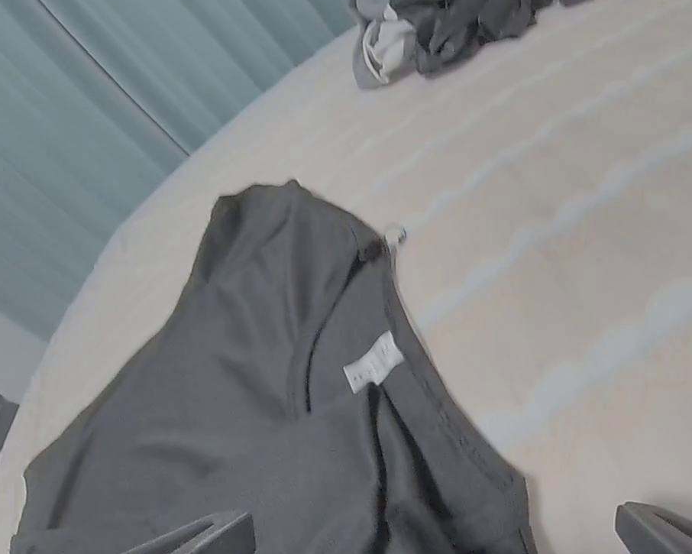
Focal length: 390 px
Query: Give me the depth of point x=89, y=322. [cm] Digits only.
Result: 79.4
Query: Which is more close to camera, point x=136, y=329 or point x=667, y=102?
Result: point x=667, y=102
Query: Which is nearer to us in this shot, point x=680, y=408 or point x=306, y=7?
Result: point x=680, y=408
